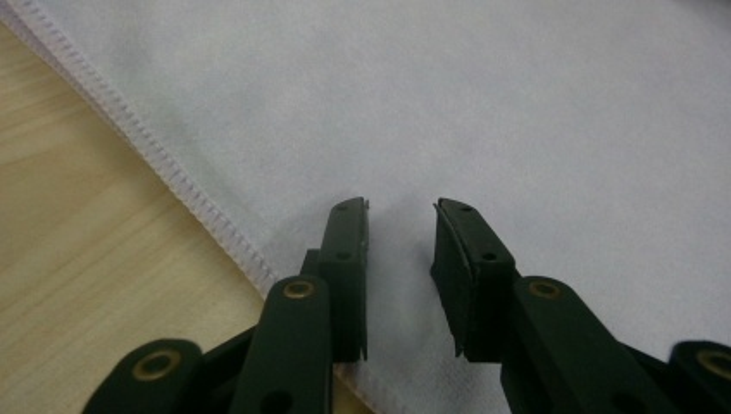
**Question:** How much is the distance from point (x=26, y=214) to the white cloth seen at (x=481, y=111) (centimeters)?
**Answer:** roughly 16.2 cm

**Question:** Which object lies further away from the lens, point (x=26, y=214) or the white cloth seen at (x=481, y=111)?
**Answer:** Probably the white cloth seen at (x=481, y=111).

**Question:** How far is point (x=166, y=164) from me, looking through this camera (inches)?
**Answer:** 3.8 in.

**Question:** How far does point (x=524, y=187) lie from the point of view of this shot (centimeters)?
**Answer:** I'd estimate 14.4 cm.

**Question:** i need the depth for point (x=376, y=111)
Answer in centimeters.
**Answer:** 14.3 cm or so.

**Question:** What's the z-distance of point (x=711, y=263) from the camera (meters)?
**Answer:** Estimated at 0.145 m.

